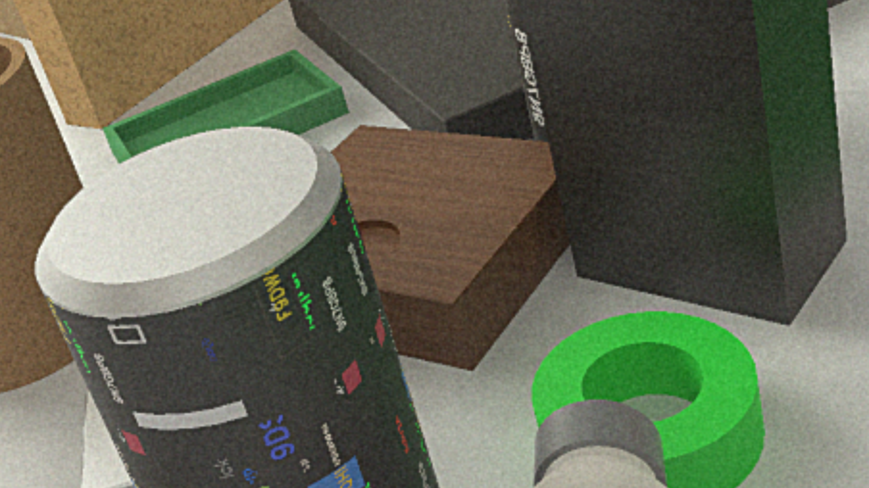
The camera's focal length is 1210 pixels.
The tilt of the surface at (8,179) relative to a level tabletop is 90°.
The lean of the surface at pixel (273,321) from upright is 0°.
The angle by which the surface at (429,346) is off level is 90°.
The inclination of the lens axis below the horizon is 33°.
